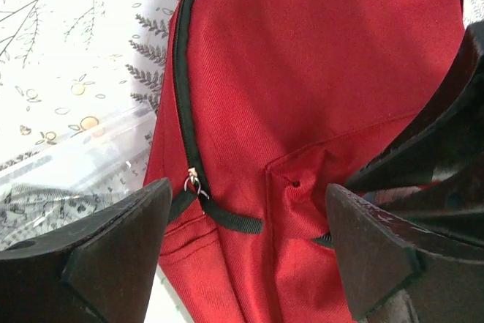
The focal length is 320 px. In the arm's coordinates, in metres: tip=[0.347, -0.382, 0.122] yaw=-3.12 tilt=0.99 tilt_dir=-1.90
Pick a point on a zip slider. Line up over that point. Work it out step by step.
Zip slider: at (193, 178)
Going straight down, the gripper lands at: (212, 183)
Offset right in the picture ≈ -0.012 m
Offset up in the picture ≈ 0.003 m
Picture right, in the arm's axes = (cos(yaw), sin(yaw)) = (cos(-3.12), sin(-3.12)) = (-1.000, -0.022)
Picture up, in the arm's axes = (-sin(yaw), cos(yaw)) = (0.022, -1.000)
Move = offset right * picture right + offset up * picture up = -0.012 * (-1.000, -0.022) + 0.003 * (0.022, -1.000) = (0.012, -0.003) m
Goal = tip + move = (0.347, -0.382) + (0.012, -0.003) = (0.359, -0.385) m
Length of the move = sqrt(0.012^2 + (-0.003)^2) = 0.012 m
Lined up before the move (within 0.02 m)? 0.012 < 0.02, so yes
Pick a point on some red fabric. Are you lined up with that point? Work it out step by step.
Red fabric: at (322, 48)
Going straight down, the gripper lands at: (212, 183)
Offset right in the picture ≈ 0.084 m
Offset up in the picture ≈ 0.095 m
Picture right, in the arm's axes = (cos(yaw), sin(yaw)) = (cos(-3.12), sin(-3.12)) = (-1.000, -0.022)
Picture up, in the arm's axes = (-sin(yaw), cos(yaw)) = (0.022, -1.000)
Move = offset right * picture right + offset up * picture up = 0.084 * (-1.000, -0.022) + 0.095 * (0.022, -1.000) = (-0.082, -0.097) m
Goal = tip + move = (0.347, -0.382) + (-0.082, -0.097) = (0.265, -0.479) m
Length of the move = sqrt((-0.082)^2 + (-0.097)^2) = 0.127 m
Lined up (within 0.02 m)? 0.127 >= 0.02, so no
